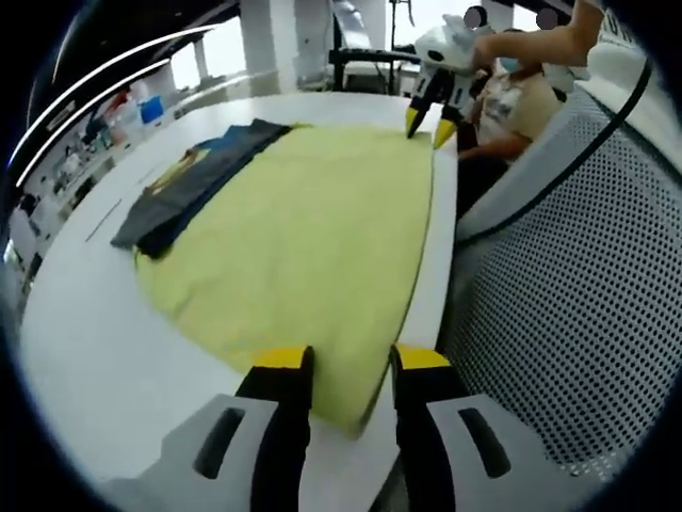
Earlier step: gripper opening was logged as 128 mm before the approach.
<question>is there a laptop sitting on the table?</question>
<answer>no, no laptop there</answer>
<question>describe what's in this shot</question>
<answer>A gripper with yellow-tipped jaws is at the corner of a yellow-green cloth on a white table, with a second gripper at the far end, folded dark fabric on the left and a perforated grey bin on the right.</answer>
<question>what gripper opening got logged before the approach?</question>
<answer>128 mm</answer>
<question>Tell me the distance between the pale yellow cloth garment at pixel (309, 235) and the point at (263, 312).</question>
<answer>~72 millimetres</answer>
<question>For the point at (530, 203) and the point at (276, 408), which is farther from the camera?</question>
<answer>Probably the point at (530, 203).</answer>
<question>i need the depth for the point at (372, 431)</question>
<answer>I'd estimate 91 millimetres.</answer>
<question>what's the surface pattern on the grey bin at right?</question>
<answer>rows of small holes</answer>
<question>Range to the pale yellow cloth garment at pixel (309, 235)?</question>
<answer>180 millimetres, roughly.</answer>
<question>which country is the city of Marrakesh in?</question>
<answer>Morocco</answer>
